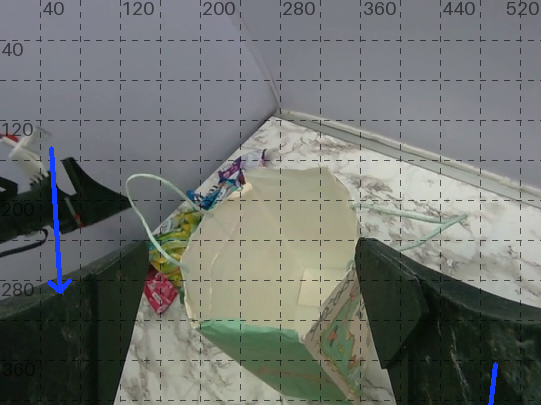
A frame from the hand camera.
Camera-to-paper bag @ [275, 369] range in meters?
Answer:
0.386m
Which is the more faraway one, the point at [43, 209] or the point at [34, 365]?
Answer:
the point at [43, 209]
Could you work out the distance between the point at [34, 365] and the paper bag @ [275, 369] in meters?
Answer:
0.351m
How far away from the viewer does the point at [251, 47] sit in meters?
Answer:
0.860m
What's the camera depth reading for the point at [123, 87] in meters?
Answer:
0.728m
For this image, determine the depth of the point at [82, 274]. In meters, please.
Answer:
0.101m
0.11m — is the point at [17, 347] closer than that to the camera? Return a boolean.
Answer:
true
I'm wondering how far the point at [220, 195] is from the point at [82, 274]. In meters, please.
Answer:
0.638m
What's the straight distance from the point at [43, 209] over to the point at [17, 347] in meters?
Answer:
0.481m
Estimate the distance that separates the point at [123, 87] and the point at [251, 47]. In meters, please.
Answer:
0.324m
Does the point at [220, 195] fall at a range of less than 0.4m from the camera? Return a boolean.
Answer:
false
